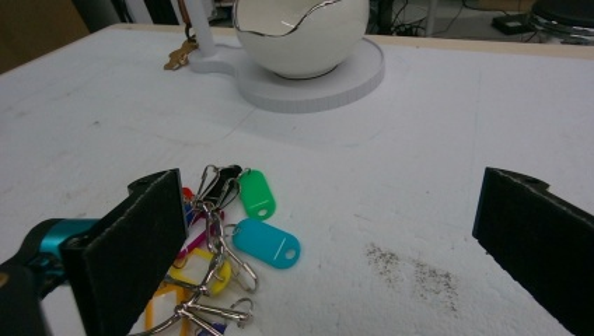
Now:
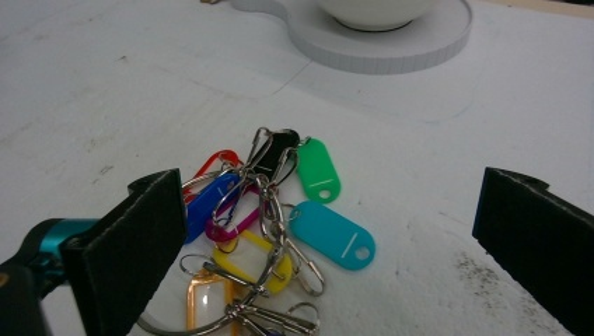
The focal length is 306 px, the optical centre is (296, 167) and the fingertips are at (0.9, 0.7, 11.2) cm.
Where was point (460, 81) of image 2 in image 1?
[376, 110]
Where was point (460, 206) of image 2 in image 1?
[371, 208]
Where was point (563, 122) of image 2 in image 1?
[454, 134]
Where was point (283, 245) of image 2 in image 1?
[223, 254]
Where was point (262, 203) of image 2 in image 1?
[208, 225]
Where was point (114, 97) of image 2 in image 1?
[87, 156]
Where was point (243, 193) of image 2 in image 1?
[194, 220]
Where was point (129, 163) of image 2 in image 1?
[100, 208]
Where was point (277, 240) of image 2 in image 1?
[218, 251]
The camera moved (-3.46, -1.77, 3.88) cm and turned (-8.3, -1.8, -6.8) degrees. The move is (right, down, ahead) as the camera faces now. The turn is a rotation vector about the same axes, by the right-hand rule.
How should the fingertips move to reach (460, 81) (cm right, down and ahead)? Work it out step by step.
Match in image 1: (376, 110)
Lens distortion: small
Without the rotation = (376, 110) rotated by (8.3, 1.8, 6.8) degrees = (399, 73)
Parallax in x = 399 - 460 = -61 px
Pixels from centre = 399 - 296 = 103 px
Depth = (focal length * move right - pixels from centre * move ahead) / parallax = (306 * (-3.46) - 103 * 3.88) / (-61) = (-1058.76 - 399.64) / (-61) = -1458.4 / (-61) = 23.9 cm
Right of the camera = (x - centre x) * depth / focal length = (460 - 296) * 23.9 / 306 = 12.8 cm
Down from the camera = (y - centre y) * depth / focal length = (81 - 167) * 23.9 / 306 = -6.7 cm
Offset = (right, down, depth) - fingertips = (12.8, -6.7, 23.9) - (0.9, 0.7, 11.2) = (11.9, -7.4, 12.7) cm
If I closed now, would that point be between the fingertips? no
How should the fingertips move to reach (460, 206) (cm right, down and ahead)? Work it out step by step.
Match in image 1: (371, 208)
Lens distortion: small
Without the rotation = (371, 208) rotated by (8.3, 1.8, 6.8) degrees = (378, 173)
Parallax in x = 378 - 460 = -82 px
Pixels from centre = 378 - 296 = 82 px
Depth = (focal length * move right - pixels from centre * move ahead) / parallax = (306 * (-3.46) - 82 * 3.88) / (-82) = (-1058.76 - 318.16) / (-82) = -1376.92 / (-82) = 16.8 cm
Right of the camera = (x - centre x) * depth / focal length = (460 - 296) * 16.8 / 306 = 9.0 cm
Down from the camera = (y - centre y) * depth / focal length = (206 - 167) * 16.8 / 306 = 2.1 cm
Offset = (right, down, depth) - fingertips = (9.0, 2.1, 16.8) - (0.9, 0.7, 11.2) = (8.1, 1.4, 5.6) cm
If I closed now, would that point be between the fingertips? no
